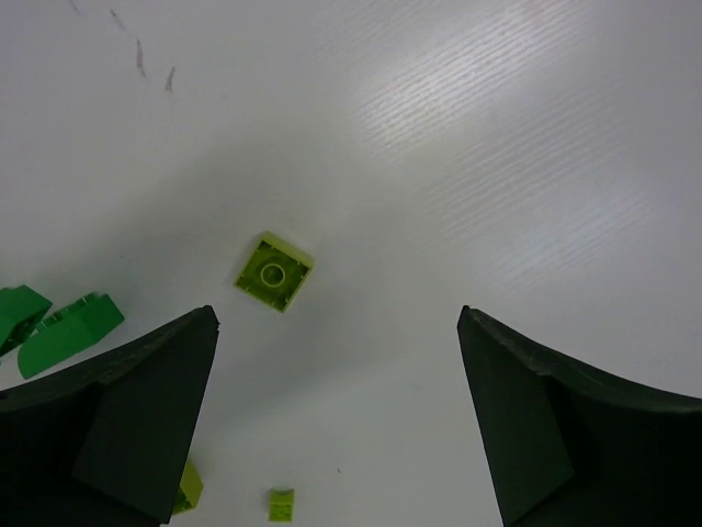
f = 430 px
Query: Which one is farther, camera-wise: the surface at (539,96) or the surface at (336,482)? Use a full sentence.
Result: Between the surface at (539,96) and the surface at (336,482), the more distant from the lens is the surface at (336,482).
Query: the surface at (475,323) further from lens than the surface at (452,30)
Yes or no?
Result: No
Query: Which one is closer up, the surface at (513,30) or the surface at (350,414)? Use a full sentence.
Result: Looking at the surface at (513,30) and the surface at (350,414), the camera sits closer to the surface at (513,30).
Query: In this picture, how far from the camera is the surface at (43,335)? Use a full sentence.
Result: The surface at (43,335) sits 0.224 metres from the camera.
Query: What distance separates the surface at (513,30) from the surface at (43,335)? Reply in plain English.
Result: Straight-line distance, the surface at (513,30) to the surface at (43,335): 0.295 metres.
